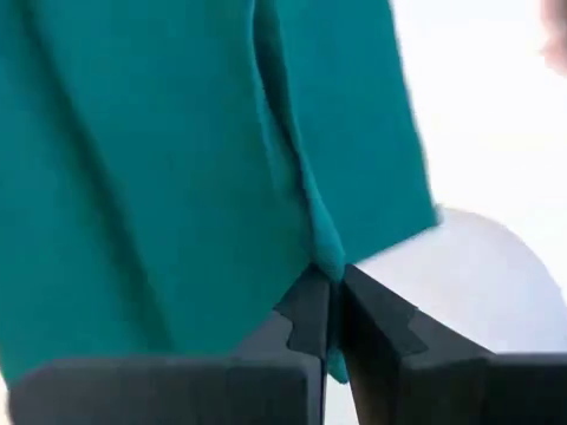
point-to-point distance the point at column 529, row 17–the green napkin at pixel column 324, row 255 ... 33.4 cm
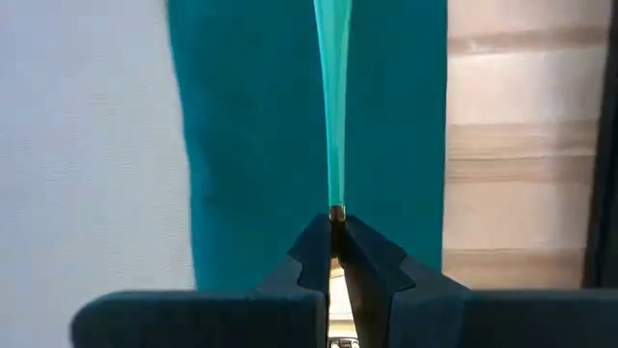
point-to-point distance the point at column 553, row 120–the point at column 412, row 287 ... 12.4 cm
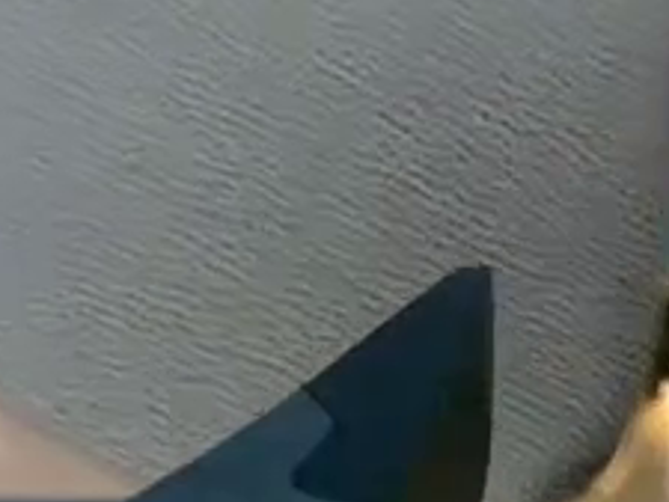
point-to-point distance the point at column 322, row 167–the point at column 456, row 262 ... 2.0 cm
